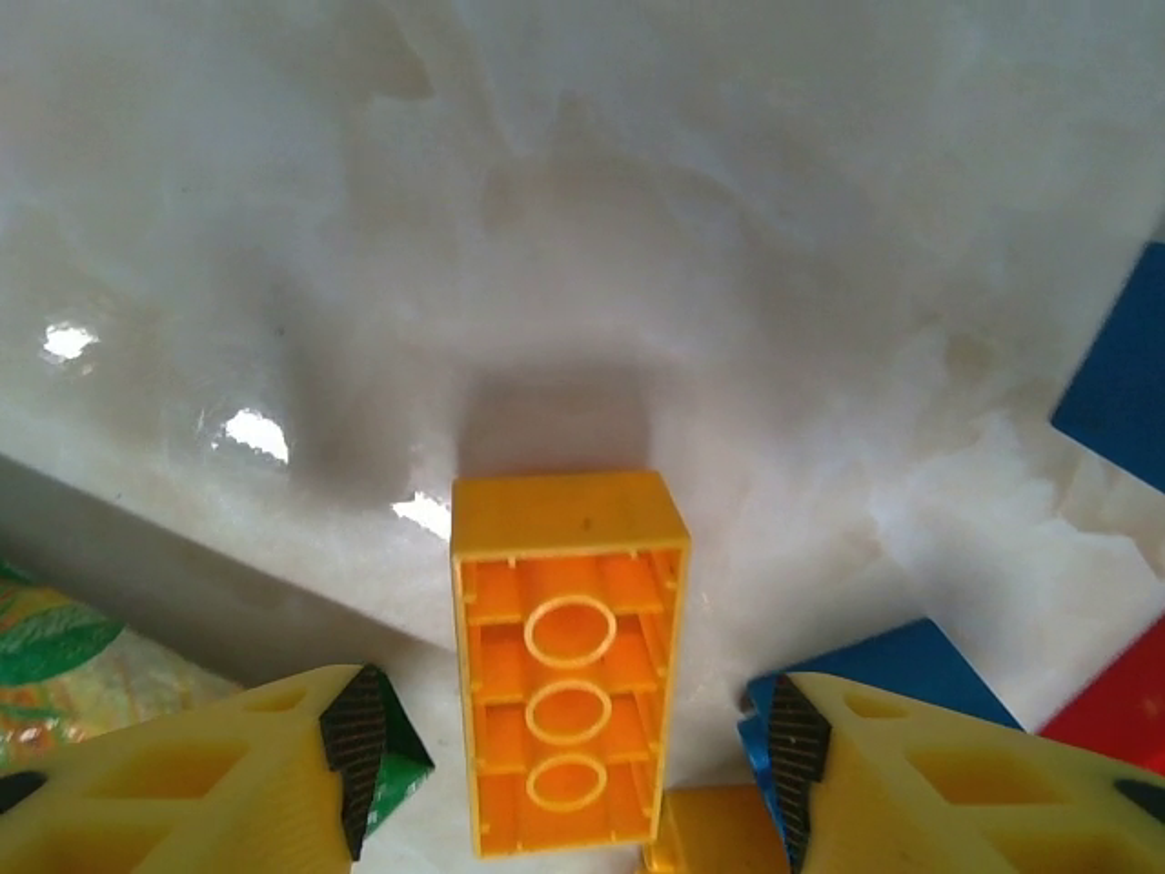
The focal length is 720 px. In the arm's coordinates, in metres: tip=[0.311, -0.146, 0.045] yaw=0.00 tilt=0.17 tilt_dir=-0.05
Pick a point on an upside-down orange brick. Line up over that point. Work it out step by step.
Upside-down orange brick: pixel (570, 656)
Where the gripper would land: (565, 652)
Error right in the picture: about 0.001 m
Error up in the picture: about -0.001 m
Picture right, in the arm's axes = (cos(yaw), sin(yaw)) = (cos(0.00), sin(0.00)) = (1.000, 0.000)
Picture up, in the arm's axes = (-sin(yaw), cos(yaw)) = (0.000, 1.000)
Move = error right * picture right + error up * picture up = 0.001 * (1.000, 0.000) + (-0.001) * (0.000, 1.000) = (0.001, -0.001) m
Target = tip + move = (0.311, -0.146) + (0.001, -0.001) = (0.312, -0.147) m
Length of the move = sqrt(0.001^2 + (-0.001)^2) = 0.001 m
Lined up already (within 0.02 m)? 0.001 < 0.02, so yes
